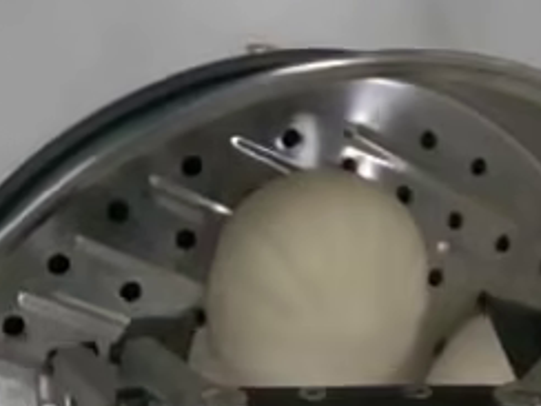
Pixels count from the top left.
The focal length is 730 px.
camera proximity point x=120, y=174 vs point x=406, y=18	Point x=120, y=174.
more distant: point x=134, y=80 or point x=369, y=280	Point x=134, y=80.
point x=442, y=364 distance from viewpoint	27.7 cm.
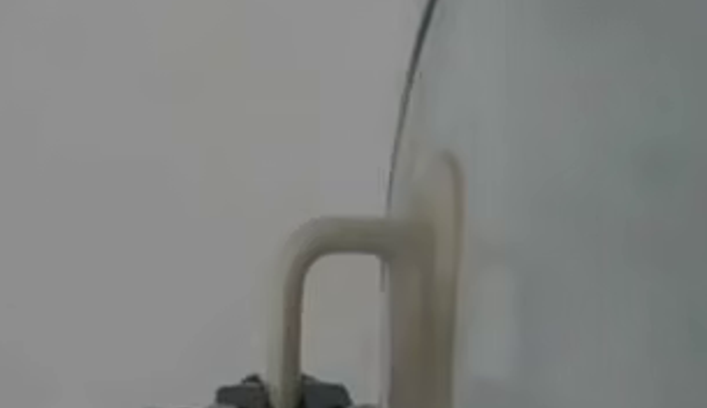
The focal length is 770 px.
point x=374, y=323 distance from viewpoint	55.0 cm.
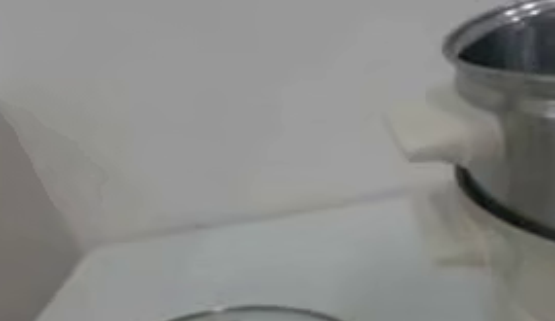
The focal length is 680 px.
point x=469, y=140 distance from viewpoint	31.6 cm.
